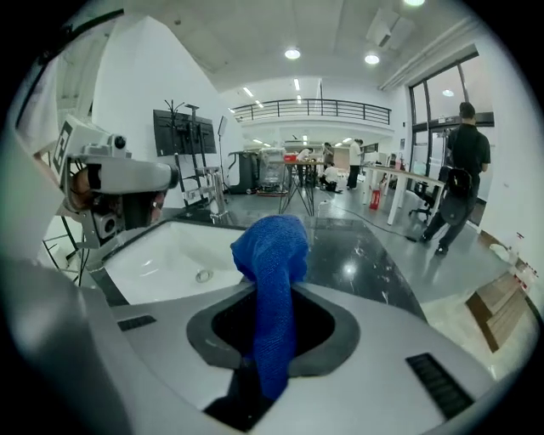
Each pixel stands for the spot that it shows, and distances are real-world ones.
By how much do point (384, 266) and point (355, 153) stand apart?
417.9 cm

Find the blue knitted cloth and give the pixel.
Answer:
[272, 254]

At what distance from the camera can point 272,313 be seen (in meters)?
0.08

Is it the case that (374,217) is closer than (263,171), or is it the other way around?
(374,217)

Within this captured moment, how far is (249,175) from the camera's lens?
2983 millimetres

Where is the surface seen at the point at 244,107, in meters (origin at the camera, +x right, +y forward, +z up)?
(-1.452, 4.778, 5.211)

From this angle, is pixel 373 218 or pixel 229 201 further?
pixel 229 201

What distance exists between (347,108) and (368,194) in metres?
4.74

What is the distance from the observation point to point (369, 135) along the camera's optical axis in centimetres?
441.1

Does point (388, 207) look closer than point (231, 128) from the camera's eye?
Yes

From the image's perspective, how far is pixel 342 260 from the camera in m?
0.24

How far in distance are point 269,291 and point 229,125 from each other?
406.4cm

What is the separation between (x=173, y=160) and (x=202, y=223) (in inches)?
82.37

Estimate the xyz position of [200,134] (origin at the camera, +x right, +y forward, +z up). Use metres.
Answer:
(-1.232, 1.699, 1.384)

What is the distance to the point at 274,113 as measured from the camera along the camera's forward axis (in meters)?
4.79

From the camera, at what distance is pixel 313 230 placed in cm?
34.6

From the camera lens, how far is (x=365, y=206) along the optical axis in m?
2.17

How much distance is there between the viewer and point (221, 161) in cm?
273.2
